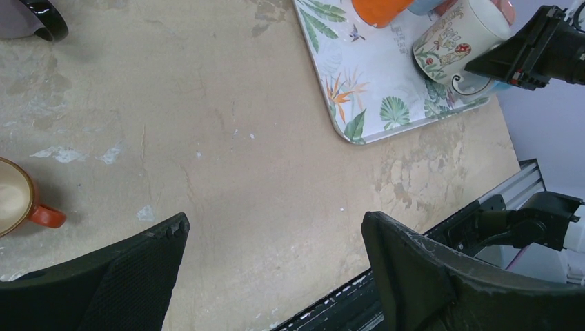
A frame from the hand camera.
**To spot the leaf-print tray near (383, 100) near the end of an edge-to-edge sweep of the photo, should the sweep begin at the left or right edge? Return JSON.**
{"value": "left"}

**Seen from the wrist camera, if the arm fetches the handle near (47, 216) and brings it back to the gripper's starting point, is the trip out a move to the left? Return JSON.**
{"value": "yes"}

